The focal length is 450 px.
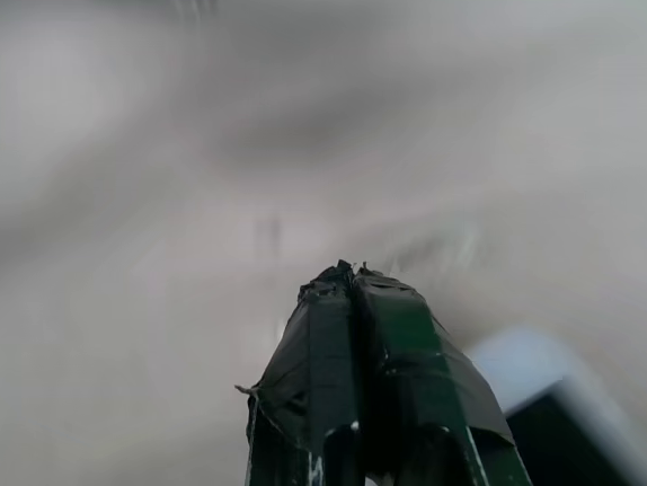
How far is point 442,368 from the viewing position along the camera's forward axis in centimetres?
6.2

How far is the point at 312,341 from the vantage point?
0.216 feet

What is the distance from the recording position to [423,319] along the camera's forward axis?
7.0 centimetres

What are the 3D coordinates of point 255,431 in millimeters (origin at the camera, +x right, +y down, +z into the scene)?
(-9, 25, 59)

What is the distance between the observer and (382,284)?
0.084 meters

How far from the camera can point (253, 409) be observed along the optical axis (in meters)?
0.064

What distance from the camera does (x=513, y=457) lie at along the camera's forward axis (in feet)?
0.190

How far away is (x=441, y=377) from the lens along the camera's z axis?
61 millimetres

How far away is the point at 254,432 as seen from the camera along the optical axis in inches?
2.34

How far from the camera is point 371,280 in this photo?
0.087 metres
